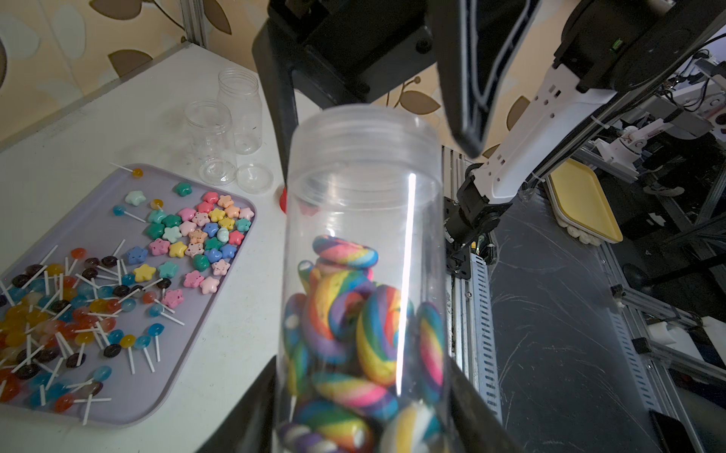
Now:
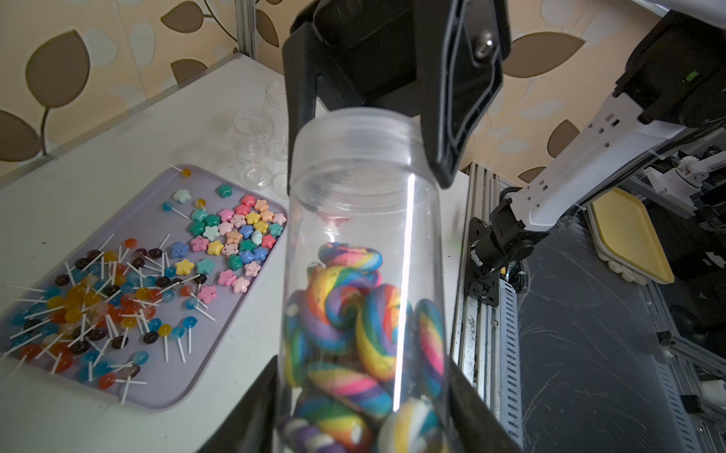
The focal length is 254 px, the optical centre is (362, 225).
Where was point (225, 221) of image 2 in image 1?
[186, 221]
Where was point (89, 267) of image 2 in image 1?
[30, 283]
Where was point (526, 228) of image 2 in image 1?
[491, 202]
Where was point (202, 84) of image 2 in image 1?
[148, 77]
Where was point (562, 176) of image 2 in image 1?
[517, 149]
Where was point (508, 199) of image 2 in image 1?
[472, 176]
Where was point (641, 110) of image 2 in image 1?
[578, 80]
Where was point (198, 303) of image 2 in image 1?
[164, 308]
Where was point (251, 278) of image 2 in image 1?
[220, 276]
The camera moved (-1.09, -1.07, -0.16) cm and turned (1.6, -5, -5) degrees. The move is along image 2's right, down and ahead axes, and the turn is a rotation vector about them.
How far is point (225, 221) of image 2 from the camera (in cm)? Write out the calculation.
Same point in image 1: (186, 221)
Lens distortion: small
Corrected for the turn = (186, 221) rotated by (-1.6, 5, 5) degrees = (218, 215)
Disparity in x = 218 − 225 = -7 px, too small to triangulate
Depth ≈ 41.3 cm
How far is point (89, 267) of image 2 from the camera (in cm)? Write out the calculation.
Same point in image 1: (30, 283)
Lens distortion: small
Corrected for the turn = (30, 283) rotated by (-1.6, 5, 5) degrees = (79, 259)
Disparity in x = 79 − 89 = -10 px
Pixels from centre = 79 − 362 = -283 px
Depth = (focal length × move right − pixels from centre × move ahead) ÷ disparity = (254 × (-1.09) − (-283) × (-0.16)) ÷ (-10) = (-276.86 − 45.28) ÷ (-10) = -322.14 ÷ (-10) = 32.2 cm
